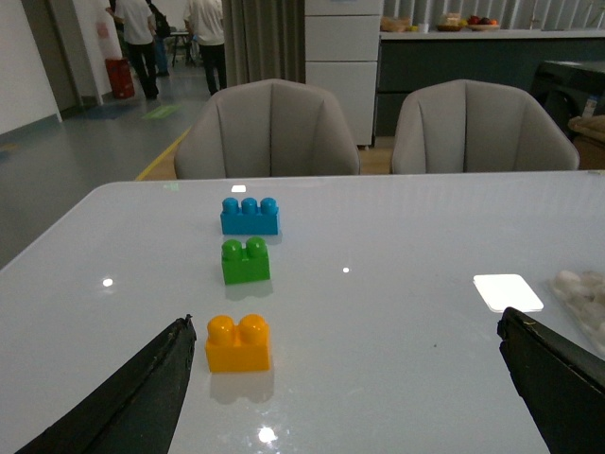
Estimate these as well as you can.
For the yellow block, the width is 6 cm.
